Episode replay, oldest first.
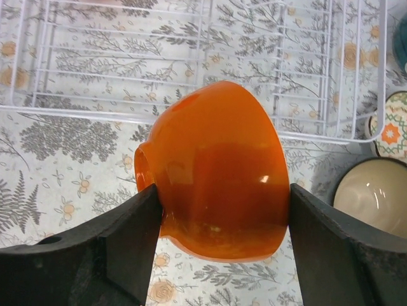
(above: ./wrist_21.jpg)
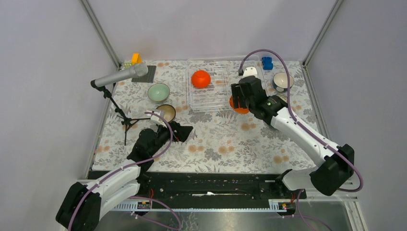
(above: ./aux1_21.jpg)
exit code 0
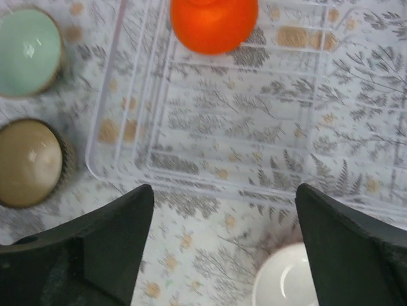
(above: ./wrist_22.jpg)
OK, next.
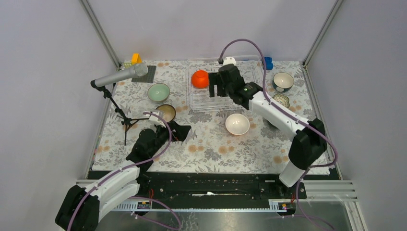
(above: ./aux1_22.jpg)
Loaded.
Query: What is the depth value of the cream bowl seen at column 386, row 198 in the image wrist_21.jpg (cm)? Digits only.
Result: 32.0
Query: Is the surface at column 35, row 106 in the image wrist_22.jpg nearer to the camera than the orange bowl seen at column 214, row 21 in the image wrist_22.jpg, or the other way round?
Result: orange bowl seen at column 214, row 21 in the image wrist_22.jpg
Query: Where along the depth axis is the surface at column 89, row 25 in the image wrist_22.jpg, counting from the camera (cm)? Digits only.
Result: 42.0
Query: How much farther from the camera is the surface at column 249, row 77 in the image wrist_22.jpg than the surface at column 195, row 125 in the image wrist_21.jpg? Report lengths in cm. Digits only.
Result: 22.9
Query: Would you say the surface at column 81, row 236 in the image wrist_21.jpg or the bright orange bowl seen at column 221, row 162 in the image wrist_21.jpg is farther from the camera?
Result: bright orange bowl seen at column 221, row 162 in the image wrist_21.jpg
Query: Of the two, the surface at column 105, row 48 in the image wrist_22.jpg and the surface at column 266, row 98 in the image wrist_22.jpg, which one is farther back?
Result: surface at column 105, row 48 in the image wrist_22.jpg
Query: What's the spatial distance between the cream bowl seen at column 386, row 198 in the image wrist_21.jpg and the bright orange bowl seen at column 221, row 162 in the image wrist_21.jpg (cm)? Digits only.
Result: 29.7
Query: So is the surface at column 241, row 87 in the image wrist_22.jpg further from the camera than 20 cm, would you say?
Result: yes
